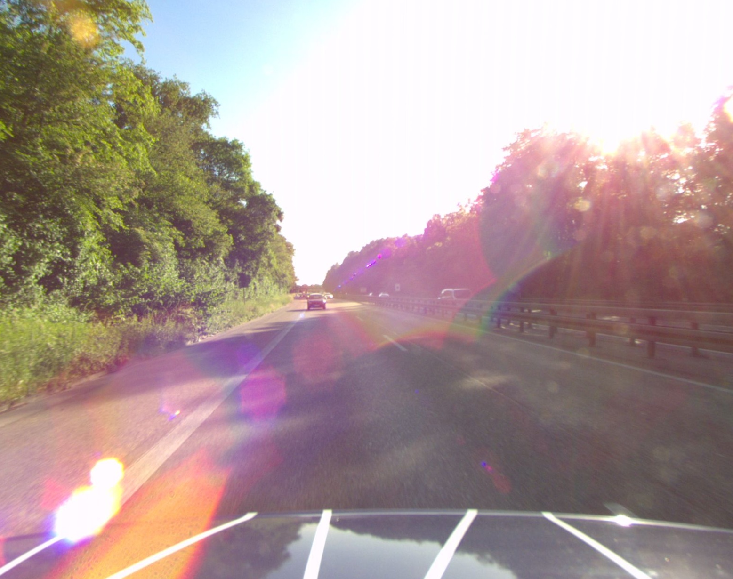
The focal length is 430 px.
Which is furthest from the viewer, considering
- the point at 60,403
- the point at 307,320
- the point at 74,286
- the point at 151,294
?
the point at 307,320

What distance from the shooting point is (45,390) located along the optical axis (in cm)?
663

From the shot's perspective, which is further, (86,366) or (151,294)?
(151,294)

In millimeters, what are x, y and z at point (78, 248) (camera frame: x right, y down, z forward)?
(-9582, -1319, 12718)

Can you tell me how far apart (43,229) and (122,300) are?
338 cm

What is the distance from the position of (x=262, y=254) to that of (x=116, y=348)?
30726 millimetres

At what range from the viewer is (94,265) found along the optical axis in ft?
46.1

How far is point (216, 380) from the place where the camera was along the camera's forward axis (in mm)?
8269

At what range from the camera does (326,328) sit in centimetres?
1889

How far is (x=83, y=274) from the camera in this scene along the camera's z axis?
13.2 meters

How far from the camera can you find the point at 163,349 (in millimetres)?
11954

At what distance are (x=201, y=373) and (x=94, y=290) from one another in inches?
388

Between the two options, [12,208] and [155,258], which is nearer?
[12,208]

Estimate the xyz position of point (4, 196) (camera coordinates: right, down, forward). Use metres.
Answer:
(-9.83, -2.45, 10.24)

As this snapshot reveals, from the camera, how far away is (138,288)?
50.0ft

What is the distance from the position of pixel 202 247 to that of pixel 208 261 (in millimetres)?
7668

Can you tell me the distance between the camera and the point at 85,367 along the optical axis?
776 cm

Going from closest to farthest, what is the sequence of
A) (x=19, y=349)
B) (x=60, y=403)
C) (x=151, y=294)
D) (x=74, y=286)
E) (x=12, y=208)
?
(x=60, y=403)
(x=19, y=349)
(x=12, y=208)
(x=74, y=286)
(x=151, y=294)

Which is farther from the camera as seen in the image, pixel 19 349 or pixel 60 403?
pixel 19 349

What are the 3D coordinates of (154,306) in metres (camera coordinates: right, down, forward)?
(-7.86, 0.60, 14.23)

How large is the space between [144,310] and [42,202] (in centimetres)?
438

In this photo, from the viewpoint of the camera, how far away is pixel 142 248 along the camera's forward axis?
754 inches

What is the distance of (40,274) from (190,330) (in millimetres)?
4856
